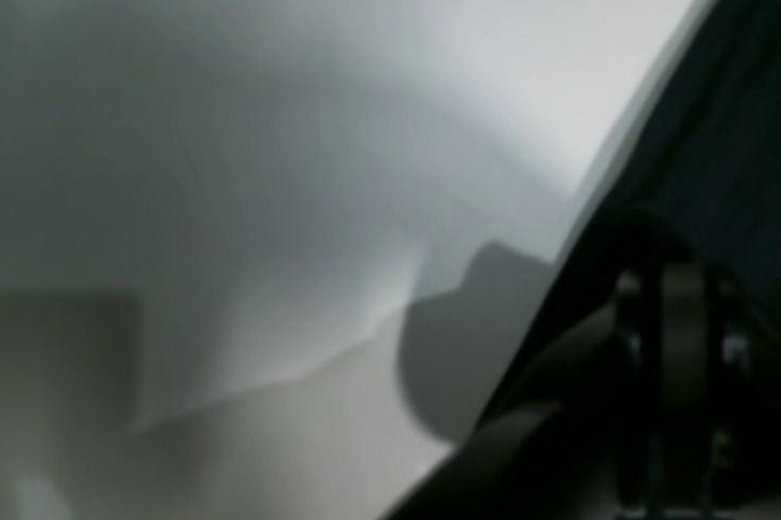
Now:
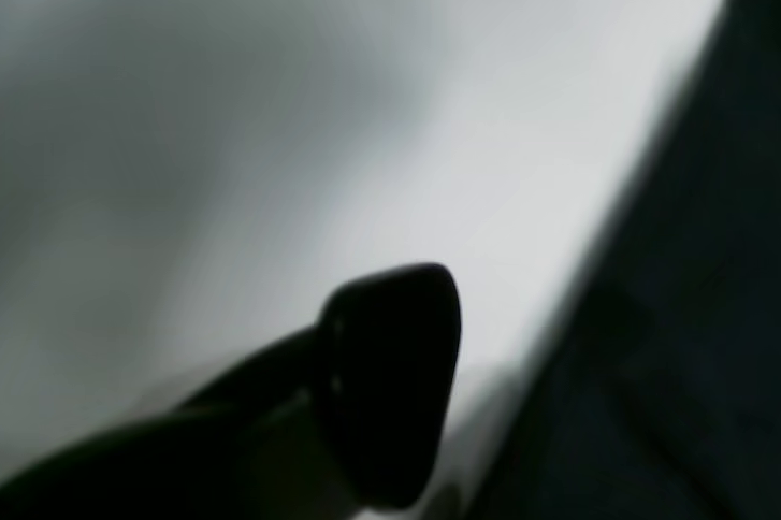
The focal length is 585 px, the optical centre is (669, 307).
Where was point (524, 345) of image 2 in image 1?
[568, 193]
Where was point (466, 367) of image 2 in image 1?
[493, 220]
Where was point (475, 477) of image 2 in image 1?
[509, 360]
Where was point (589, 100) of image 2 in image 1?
out of view
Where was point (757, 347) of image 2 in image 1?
out of view
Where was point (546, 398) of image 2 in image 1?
[596, 262]
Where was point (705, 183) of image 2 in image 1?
out of view
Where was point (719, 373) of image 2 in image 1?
out of view
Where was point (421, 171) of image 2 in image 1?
out of view
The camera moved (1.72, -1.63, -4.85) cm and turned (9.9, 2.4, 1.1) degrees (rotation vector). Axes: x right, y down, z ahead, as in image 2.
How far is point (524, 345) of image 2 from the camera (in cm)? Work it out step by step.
Match in image 1: (568, 193)
Lens distortion: small
With the camera's turn undone = (568, 193) rotated by (-9.9, -2.4, -1.1) degrees = (543, 297)
Shift in y = 297 - 345 = -48 px
Pixels from centre = 297 - 307 = -10 px
Depth = (focal length * move down - pixels from centre * move ahead) / shift = (585 * (-1.63) - (-10) * (-4.85)) / (-48) = (-953.55 - 48.5) / (-48) = -1002.05 / (-48) = 20.9 cm
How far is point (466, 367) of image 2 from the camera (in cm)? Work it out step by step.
Match in image 1: (493, 220)
Lens distortion: small
With the camera's turn undone = (493, 220) rotated by (-9.9, -2.4, -1.1) degrees = (467, 325)
Shift in y = 325 - 367 = -42 px
Pixels from centre = 325 - 307 = 18 px
Depth = (focal length * move down - pixels from centre * move ahead) / shift = (585 * (-1.63) - 18 * (-4.85)) / (-42) = (-953.55 - (-87.3)) / (-42) = -866.25 / (-42) = 20.6 cm
